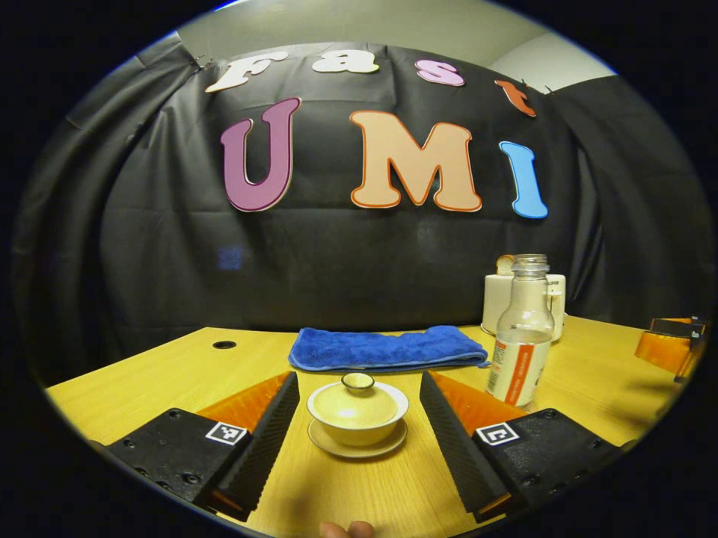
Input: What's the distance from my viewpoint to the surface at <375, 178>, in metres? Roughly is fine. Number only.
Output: 0.49
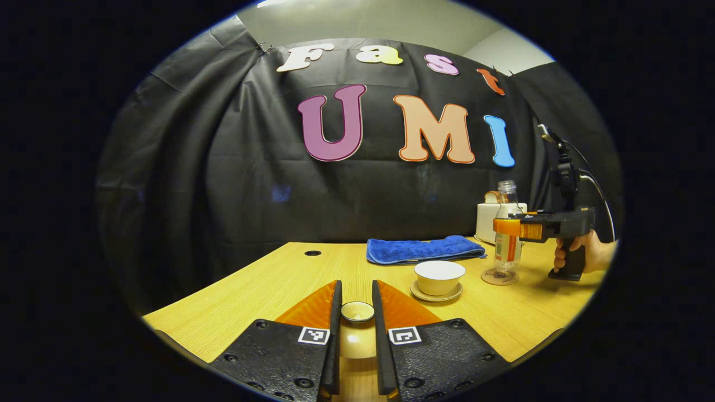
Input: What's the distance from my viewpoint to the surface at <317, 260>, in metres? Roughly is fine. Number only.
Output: 0.46
